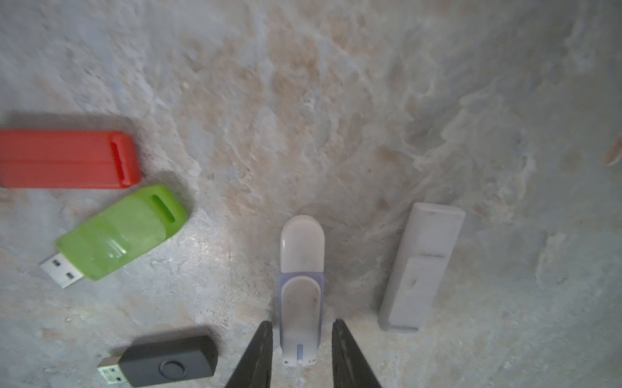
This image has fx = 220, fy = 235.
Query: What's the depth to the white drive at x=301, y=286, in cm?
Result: 8.4 cm
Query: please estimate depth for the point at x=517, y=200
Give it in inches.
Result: 3.6 in
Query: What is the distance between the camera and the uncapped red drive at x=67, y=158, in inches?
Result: 2.6 in
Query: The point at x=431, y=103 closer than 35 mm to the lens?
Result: no
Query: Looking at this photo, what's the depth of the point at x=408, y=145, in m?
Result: 0.081 m
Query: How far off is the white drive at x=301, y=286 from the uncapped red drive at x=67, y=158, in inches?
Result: 3.4 in
